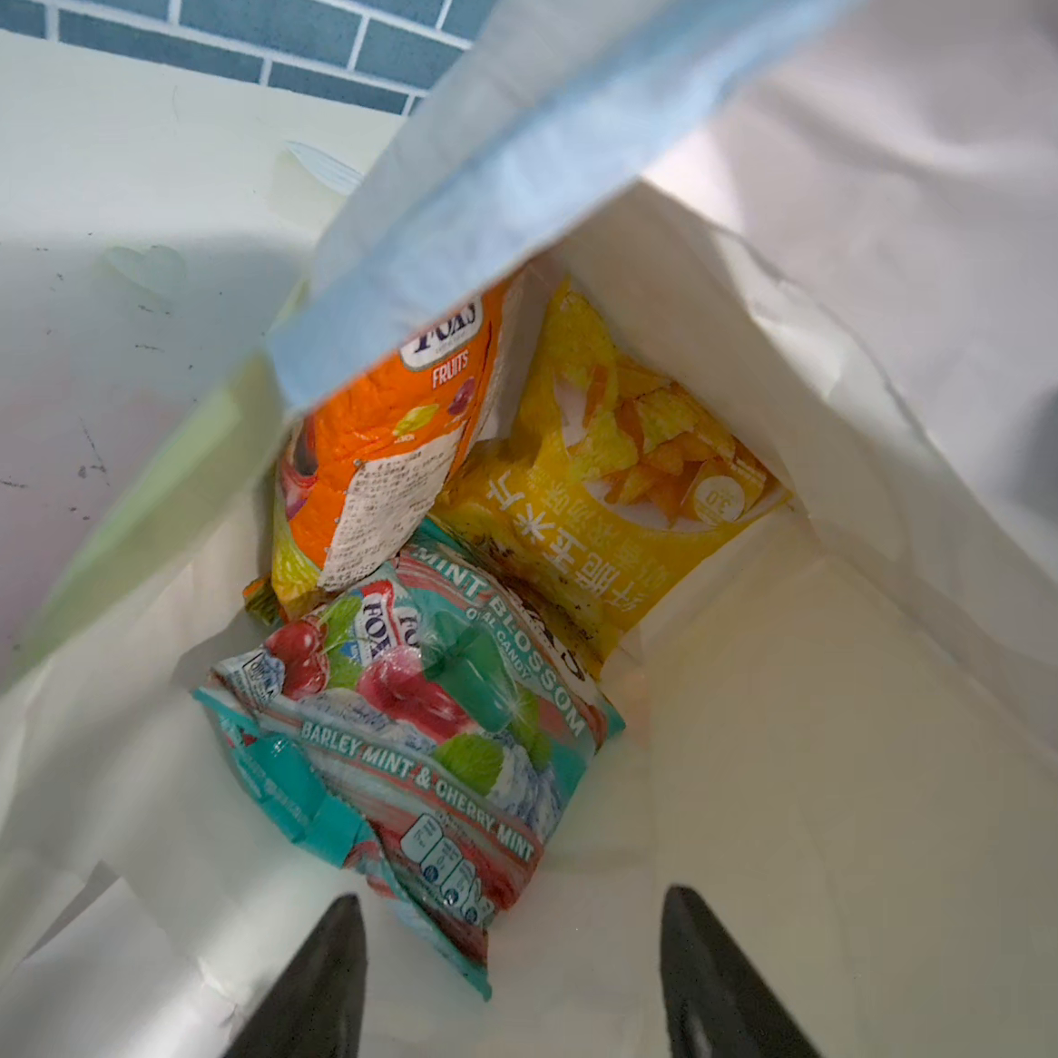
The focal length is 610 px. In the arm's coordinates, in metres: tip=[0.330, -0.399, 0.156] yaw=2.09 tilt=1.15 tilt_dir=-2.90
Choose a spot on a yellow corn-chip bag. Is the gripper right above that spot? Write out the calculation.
Yellow corn-chip bag: pixel (616, 459)
Going straight down, the gripper lands at: (269, 973)
Gap right in the picture ≈ 0.082 m
Gap up in the picture ≈ 0.165 m
Picture right, in the arm's axes = (cos(yaw), sin(yaw)) = (cos(2.09), sin(2.09)) = (-0.496, 0.868)
Picture up, in the arm's axes = (-sin(yaw), cos(yaw)) = (-0.868, -0.496)
Move = gap right × picture right + gap up × picture up = 0.082 × (-0.496, 0.868) + 0.165 × (-0.868, -0.496) = (-0.184, -0.011) m
Target = tip + move = (0.330, -0.399) + (-0.184, -0.011) = (0.146, -0.410) m
Distance to move = √((-0.184)² + (-0.011)²) = 0.184 m
Lined up (within 0.02 m)? 0.184 ≥ 0.02, so no
